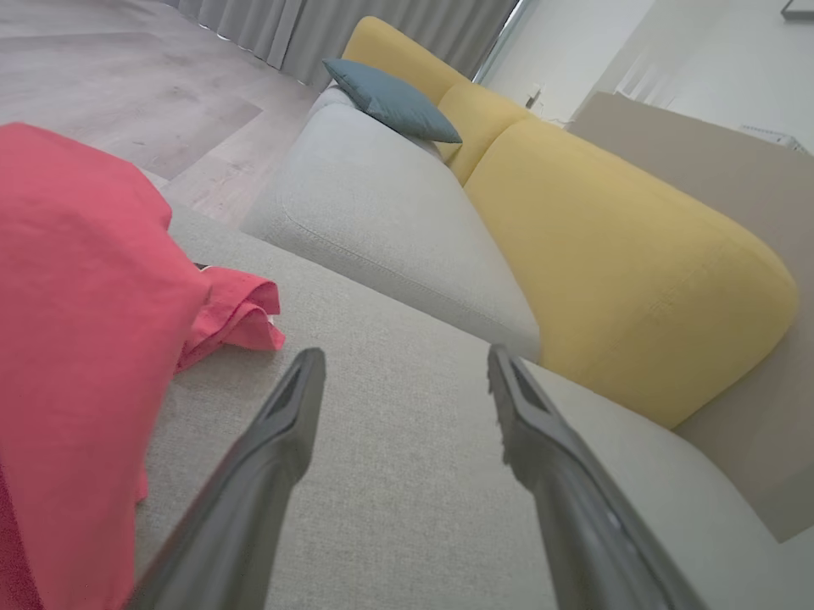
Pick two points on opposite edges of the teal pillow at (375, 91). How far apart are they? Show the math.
Actual span ≈ 65.9 cm
Opposite edges: (323, 61), (461, 142)
Span in the image = √((461 − 323)² + (142 − 61)²) = 160 px
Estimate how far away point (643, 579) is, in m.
0.052
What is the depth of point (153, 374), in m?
0.142
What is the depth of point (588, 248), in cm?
85.0
